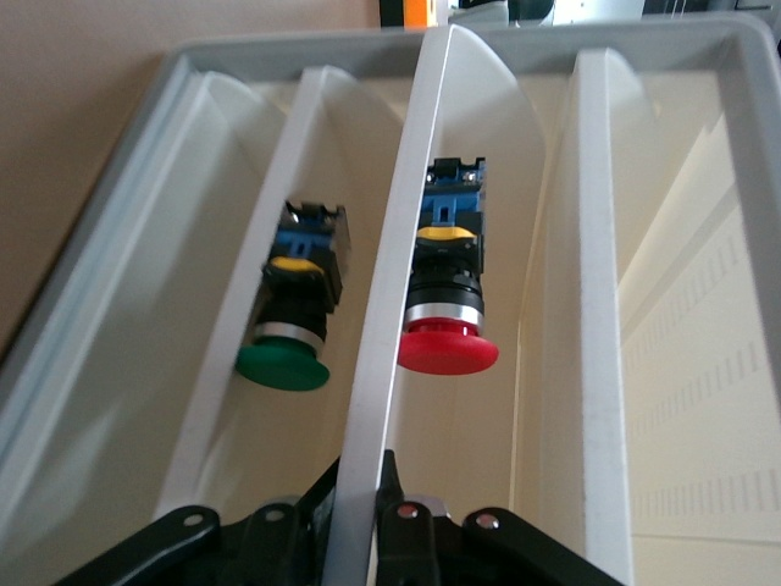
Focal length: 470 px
Depth to the white divider at [115, 365], please. Roughly is fine. Don't use digits.
Answer:
twenty-one centimetres
Tell me the actual length of the green-capped button at [281, 363]. Roughly is fine. Don't use digits.
Answer:
three centimetres
The green-capped button at [281, 363] is how far from the camera? Roughly is fine. Don't use digits.
Answer:
eighteen centimetres
